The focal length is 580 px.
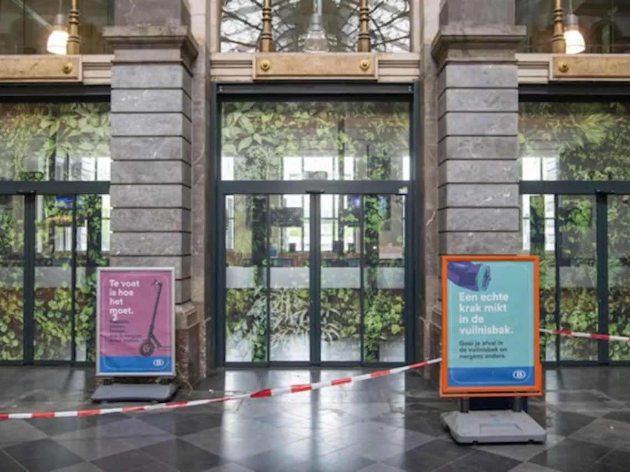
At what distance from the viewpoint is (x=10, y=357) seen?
9.77 meters

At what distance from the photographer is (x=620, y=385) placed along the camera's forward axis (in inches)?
328

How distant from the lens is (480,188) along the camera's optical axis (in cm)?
833

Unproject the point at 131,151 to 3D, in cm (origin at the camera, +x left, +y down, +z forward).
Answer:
(263, -122, 829)

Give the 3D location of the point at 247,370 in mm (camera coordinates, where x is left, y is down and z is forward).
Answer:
(1106, 2209, 9454)

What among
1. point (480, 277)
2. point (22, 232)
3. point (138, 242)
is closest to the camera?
point (480, 277)

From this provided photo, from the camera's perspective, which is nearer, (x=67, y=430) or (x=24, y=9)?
(x=67, y=430)

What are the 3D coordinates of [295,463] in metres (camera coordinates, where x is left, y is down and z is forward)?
(0.19, 2.17, 5.49)

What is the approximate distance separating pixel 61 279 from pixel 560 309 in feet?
27.6

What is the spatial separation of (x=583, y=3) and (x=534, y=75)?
180 centimetres

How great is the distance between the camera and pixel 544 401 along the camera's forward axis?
7.50 meters

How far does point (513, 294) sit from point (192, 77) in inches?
228

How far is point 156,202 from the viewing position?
8.27 m

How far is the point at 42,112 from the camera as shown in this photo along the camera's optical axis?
9.88 meters

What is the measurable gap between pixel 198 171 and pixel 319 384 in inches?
163

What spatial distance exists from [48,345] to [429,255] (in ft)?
21.4

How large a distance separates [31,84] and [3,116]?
959 millimetres

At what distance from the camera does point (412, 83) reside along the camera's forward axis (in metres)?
9.43

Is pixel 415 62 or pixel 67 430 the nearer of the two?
pixel 67 430

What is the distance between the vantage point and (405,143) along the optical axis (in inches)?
384

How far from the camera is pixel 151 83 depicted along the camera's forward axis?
27.3ft

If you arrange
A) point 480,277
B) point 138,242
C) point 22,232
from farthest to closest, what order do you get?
point 22,232, point 138,242, point 480,277

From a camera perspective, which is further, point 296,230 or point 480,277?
point 296,230
